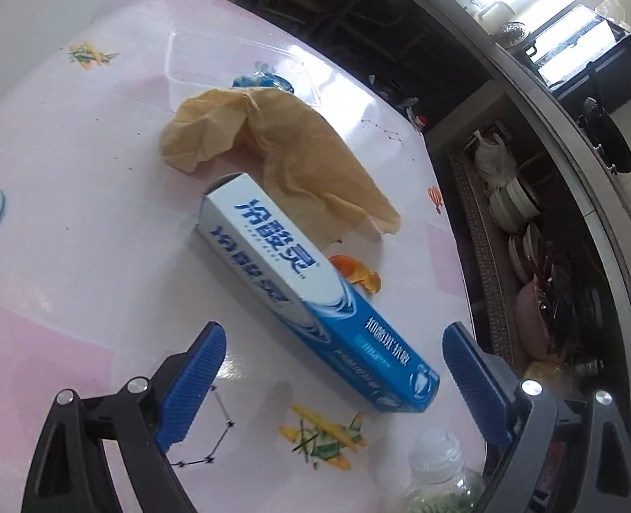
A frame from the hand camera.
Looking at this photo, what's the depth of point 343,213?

0.277 m

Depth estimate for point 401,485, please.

0.186 m

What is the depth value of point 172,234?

0.188 m

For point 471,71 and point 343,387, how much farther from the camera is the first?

0.819 m

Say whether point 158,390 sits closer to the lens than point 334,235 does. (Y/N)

Y

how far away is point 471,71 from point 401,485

1.523 m

